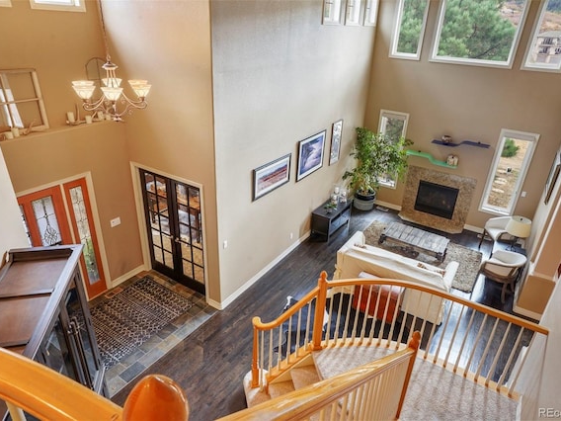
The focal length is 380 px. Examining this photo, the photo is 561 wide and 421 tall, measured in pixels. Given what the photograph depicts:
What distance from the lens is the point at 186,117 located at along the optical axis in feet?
16.8

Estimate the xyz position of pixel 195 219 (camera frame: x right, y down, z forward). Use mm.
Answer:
(-1320, 144, 5889)

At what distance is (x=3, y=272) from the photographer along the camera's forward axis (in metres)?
3.32

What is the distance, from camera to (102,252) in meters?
6.19

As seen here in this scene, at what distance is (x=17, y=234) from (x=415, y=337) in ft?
12.1

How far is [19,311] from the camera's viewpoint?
2.94 m

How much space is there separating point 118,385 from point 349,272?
3694mm

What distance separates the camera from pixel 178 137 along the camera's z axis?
5355mm

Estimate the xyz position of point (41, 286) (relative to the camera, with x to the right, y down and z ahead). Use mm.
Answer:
(-1996, 632, 3208)

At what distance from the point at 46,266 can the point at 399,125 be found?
779 cm

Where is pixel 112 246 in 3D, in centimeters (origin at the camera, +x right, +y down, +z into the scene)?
(-278, 60, 632)

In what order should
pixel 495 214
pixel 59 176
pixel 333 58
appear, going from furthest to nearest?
1. pixel 495 214
2. pixel 333 58
3. pixel 59 176

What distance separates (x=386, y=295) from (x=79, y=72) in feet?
17.7

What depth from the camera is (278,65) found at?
561 centimetres

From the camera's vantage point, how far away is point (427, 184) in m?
8.95

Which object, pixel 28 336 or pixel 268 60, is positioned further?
pixel 268 60

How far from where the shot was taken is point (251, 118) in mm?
5456

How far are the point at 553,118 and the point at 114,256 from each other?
8.44 m

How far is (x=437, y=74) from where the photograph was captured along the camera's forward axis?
803cm

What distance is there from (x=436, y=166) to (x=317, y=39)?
4245 millimetres

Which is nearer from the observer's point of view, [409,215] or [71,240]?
[71,240]

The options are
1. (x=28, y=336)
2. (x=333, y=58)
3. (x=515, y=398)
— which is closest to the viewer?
(x=28, y=336)
